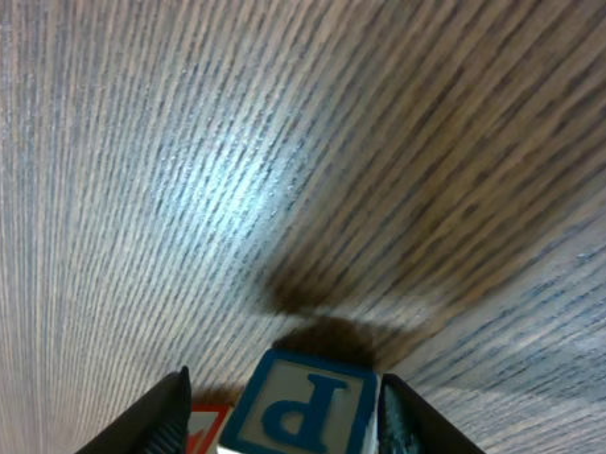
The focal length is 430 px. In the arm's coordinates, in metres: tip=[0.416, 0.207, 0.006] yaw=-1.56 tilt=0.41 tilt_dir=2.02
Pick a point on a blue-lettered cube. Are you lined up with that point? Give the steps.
Blue-lettered cube: pixel (301, 426)
Where the gripper would land: (282, 393)
Offset right in the picture ≈ 0.006 m
Offset up in the picture ≈ -0.003 m
Picture right, in the arm's axes = (cos(yaw), sin(yaw)) = (cos(-1.56), sin(-1.56)) = (0.011, -1.000)
Picture up, in the arm's axes = (-sin(yaw), cos(yaw)) = (1.000, 0.011)
Move = offset right × picture right + offset up × picture up = 0.006 × (0.011, -1.000) + (-0.003) × (1.000, 0.011) = (-0.003, -0.006) m
Goal = tip + move = (0.416, 0.207) + (-0.003, -0.006) = (0.413, 0.201) m
Distance to move = √((-0.003)² + (-0.006)²) = 0.007 m
Lined up (within 0.02 m)? 0.007 < 0.02, so yes
